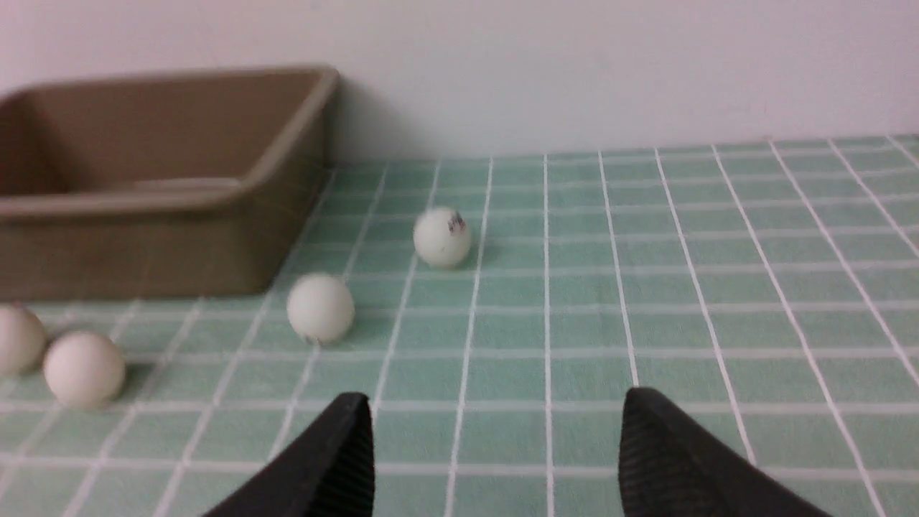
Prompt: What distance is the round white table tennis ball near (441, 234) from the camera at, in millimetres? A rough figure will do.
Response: 433 millimeters

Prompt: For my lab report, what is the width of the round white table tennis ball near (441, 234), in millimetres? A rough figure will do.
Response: 40 millimeters

